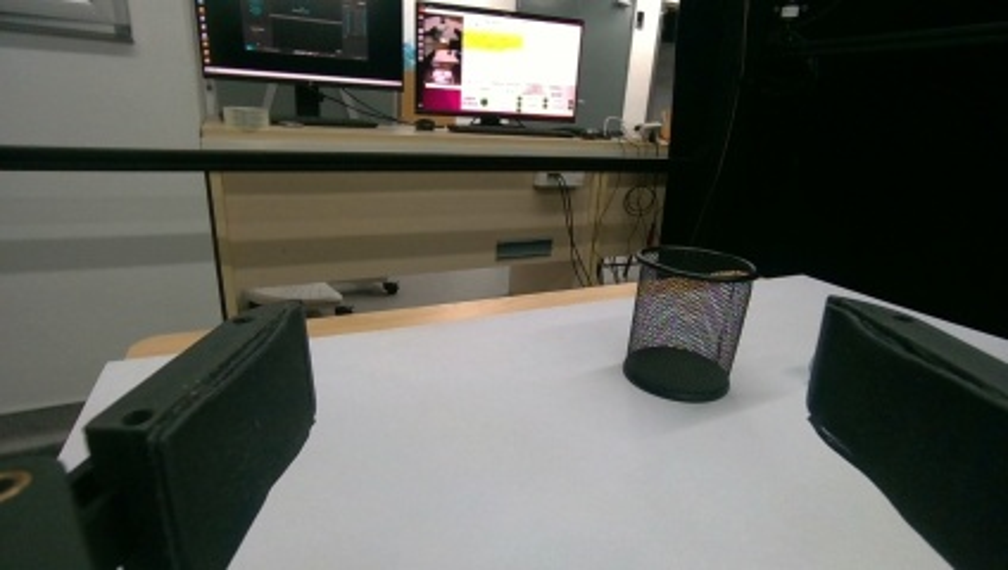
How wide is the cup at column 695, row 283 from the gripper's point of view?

roughly 75mm

